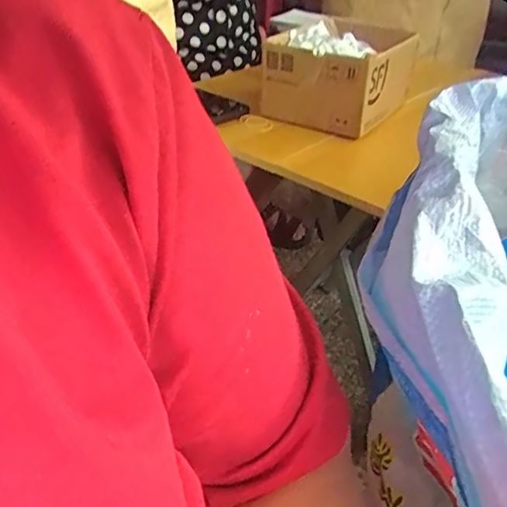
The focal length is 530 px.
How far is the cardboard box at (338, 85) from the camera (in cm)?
69.0
